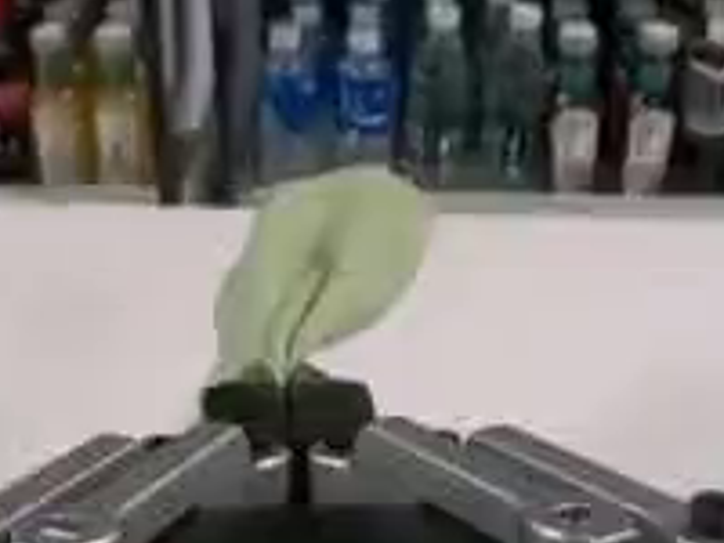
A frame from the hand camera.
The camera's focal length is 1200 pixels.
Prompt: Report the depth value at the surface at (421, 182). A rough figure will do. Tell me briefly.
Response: Maybe 1.3 m.

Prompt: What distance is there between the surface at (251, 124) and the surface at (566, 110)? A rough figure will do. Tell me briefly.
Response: Estimated: 0.3 m.

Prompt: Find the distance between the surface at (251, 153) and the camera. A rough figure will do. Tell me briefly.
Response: 1.3 m.

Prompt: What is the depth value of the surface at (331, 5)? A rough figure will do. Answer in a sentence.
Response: Its depth is about 1.3 m.

